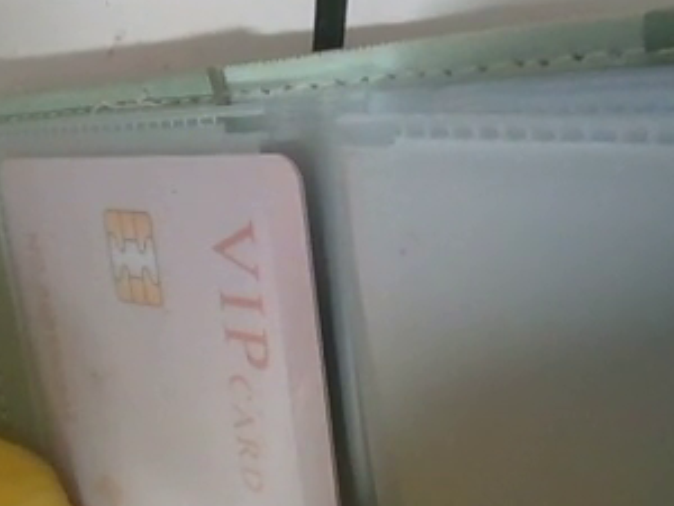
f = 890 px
(1) Check the photo: how much farther is the spot at (203,136) than the spot at (603,248), in centimeters?
Solution: The spot at (203,136) is 2.7 centimeters farther back.
(2) Estimate, in the real 3D scene, the distance from the spot at (106,140) to the spot at (603,248). [centimeters]
Solution: My estimate is 6.4 centimeters.
(3) How far apart, point to point, are the spot at (598,360) and the spot at (499,34), in centimeters?
Solution: Roughly 2.9 centimeters in a straight line.
(4) the depth at the spot at (499,34), in centimeters?
Solution: Around 7.6 centimeters.
(5) The spot at (23,378) is less than 20 centimeters from camera, true? Write 1 for yes and 0 for no.
Solution: 1
(6) Q: distance between the spot at (23,378) and the spot at (268,367), in centimeters?
Solution: Around 5.7 centimeters, point to point.
